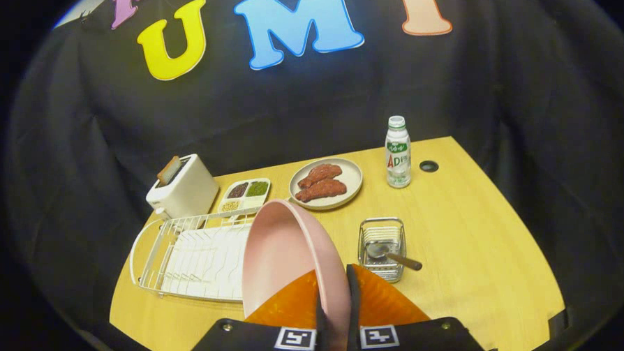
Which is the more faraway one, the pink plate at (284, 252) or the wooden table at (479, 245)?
The wooden table.
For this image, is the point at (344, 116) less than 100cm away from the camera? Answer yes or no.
Yes.
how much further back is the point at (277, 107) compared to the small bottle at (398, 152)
20.9cm.
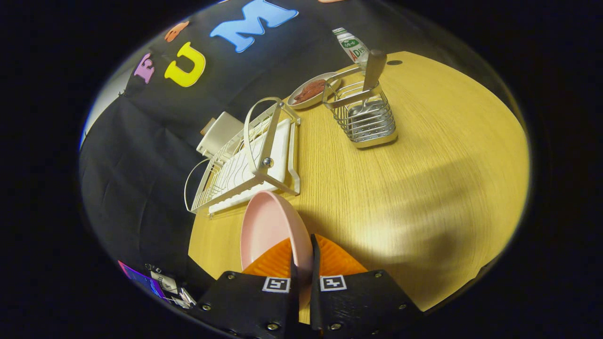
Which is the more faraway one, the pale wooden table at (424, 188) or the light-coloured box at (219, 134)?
The light-coloured box.
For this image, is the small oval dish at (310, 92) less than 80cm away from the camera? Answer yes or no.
Yes.
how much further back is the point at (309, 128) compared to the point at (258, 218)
11.4cm.
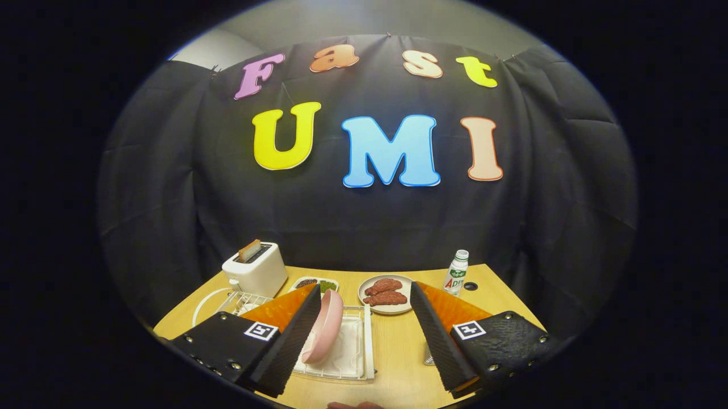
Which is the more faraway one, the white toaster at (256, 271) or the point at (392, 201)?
The point at (392, 201).
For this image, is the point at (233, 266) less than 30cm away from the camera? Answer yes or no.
No.
